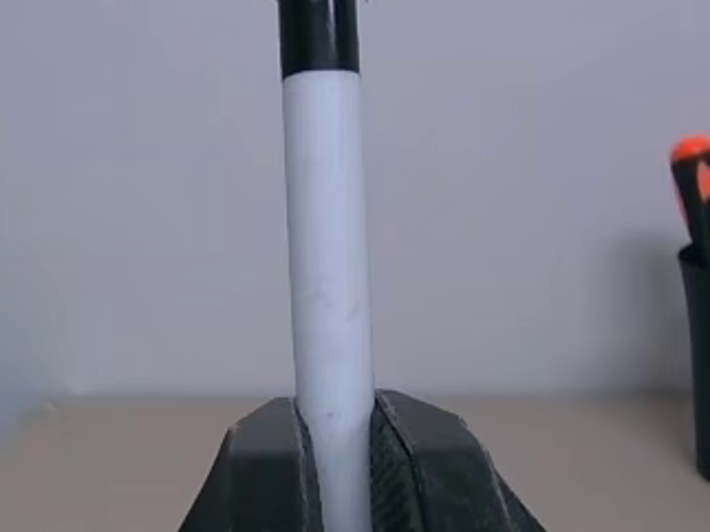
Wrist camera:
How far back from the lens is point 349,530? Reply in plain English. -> The distance from the camera to point 349,530 is 93 mm.
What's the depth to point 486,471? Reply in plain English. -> Relative to the camera, point 486,471 sits at a depth of 76 mm.
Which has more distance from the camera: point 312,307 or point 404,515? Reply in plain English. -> Depth comparison of point 404,515 and point 312,307: the farther is point 312,307.
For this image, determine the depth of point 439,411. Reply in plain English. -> Point 439,411 appears at a camera distance of 91 mm.
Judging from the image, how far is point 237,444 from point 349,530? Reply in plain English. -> distance from point 237,444 to point 349,530 is roughly 18 mm
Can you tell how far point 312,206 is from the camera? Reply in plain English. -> In this image, the depth of point 312,206 is roughly 99 mm.
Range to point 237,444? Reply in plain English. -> The camera depth at point 237,444 is 83 mm.
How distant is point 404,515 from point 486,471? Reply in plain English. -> Between point 486,471 and point 404,515, the distance is 9 mm.
